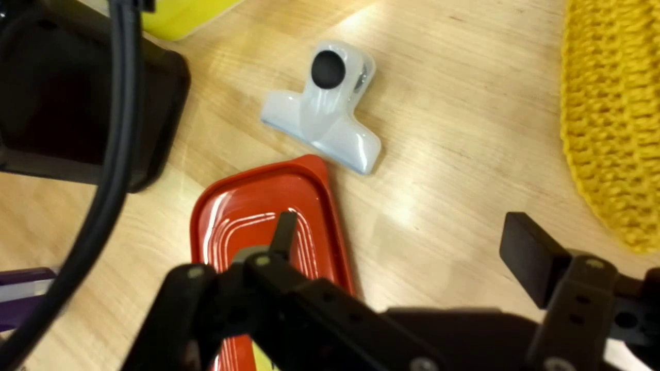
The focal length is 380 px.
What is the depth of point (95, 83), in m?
0.247
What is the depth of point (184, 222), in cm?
30.5
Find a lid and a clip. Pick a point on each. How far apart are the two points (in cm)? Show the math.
Lid: at (261, 201), depth ≈ 27.3 cm
Clip: at (327, 116), depth ≈ 23.6 cm
Gap across the image ≈ 7.3 cm
Depth gap = 27.3 - 23.6 = 3.7 cm
Straight-line distance = √(gap across the image² + depth gap²) = √(7.3² + 3.7²) = 8.2 cm
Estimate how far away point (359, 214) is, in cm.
25.4
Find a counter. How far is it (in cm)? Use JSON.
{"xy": [454, 144], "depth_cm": 23.4}
